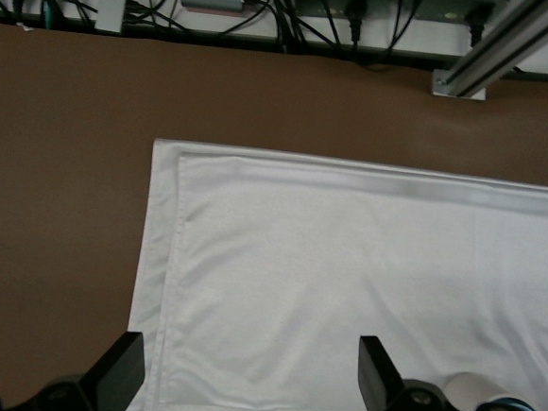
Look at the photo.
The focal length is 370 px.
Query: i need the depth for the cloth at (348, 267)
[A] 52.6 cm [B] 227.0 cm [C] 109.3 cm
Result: A
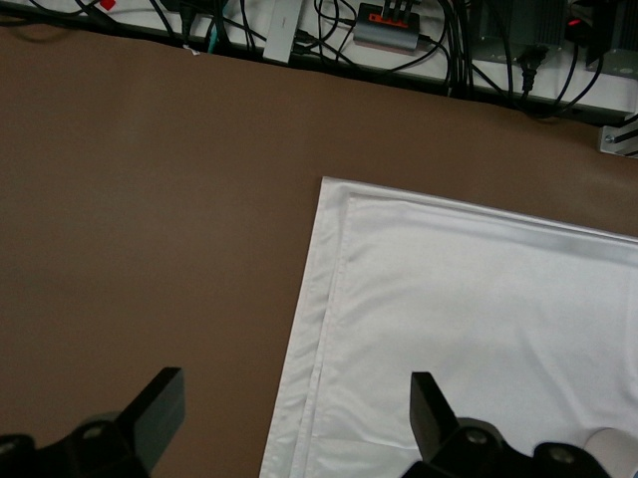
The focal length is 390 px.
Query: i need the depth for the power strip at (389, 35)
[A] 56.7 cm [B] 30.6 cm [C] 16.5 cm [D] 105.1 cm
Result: A
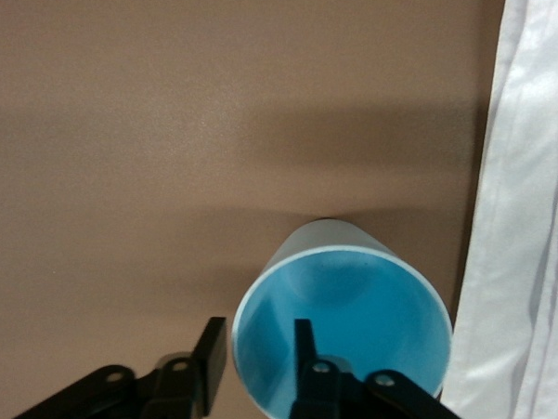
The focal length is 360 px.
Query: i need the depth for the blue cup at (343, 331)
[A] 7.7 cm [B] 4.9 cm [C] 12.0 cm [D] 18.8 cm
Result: D
